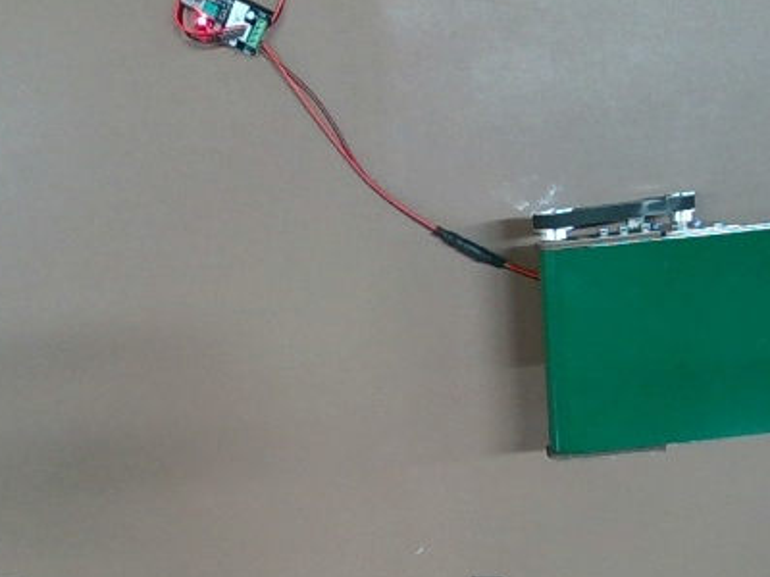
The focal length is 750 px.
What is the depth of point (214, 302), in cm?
59.1
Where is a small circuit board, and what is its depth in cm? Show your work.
Position in the image: (245, 20)
Edges: (200, 3), (262, 34)
Size in pixels = √((262 − 200)² + (34 − 3)²) = 69 px
Actual size ≈ 5.0 cm
Depth = focal length × actual size / size in pixels = 750 × 5.0 / 69 = 54.3 cm
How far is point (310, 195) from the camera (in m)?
0.57
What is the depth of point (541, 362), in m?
0.59
